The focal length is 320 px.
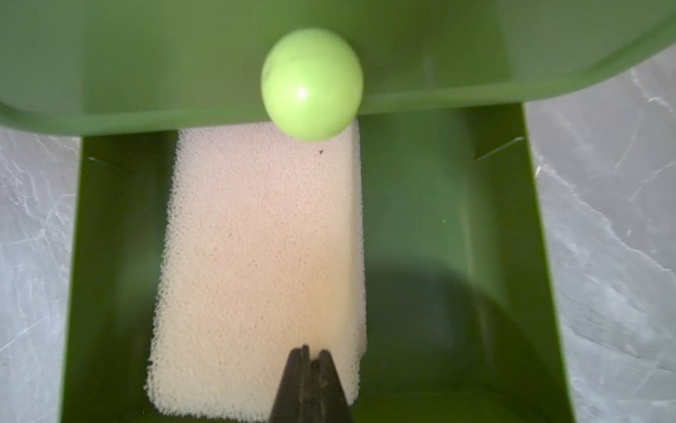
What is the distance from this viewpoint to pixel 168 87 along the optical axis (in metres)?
0.080

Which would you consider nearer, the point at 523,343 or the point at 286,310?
the point at 286,310

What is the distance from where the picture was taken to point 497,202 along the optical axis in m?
0.169

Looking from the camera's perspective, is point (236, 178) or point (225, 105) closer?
point (225, 105)

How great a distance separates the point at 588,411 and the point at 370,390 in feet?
0.378

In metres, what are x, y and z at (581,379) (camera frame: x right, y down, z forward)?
(0.128, 0.083, 0.190)

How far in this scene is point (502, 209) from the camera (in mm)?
167

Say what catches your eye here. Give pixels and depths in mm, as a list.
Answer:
- pale peach foam block (256, 257): 135 mm

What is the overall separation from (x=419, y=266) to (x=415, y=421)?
0.070 metres

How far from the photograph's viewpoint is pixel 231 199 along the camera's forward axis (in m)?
0.140

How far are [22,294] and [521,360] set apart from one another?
0.856 ft

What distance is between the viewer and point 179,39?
0.062 meters

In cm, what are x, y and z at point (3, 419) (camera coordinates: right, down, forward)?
(-17.5, 10.1, 15.3)

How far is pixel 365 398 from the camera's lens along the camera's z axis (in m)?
0.173

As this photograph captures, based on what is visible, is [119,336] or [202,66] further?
[119,336]

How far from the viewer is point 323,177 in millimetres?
143

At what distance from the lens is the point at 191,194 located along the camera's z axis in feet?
0.464

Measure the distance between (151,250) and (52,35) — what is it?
0.125 m
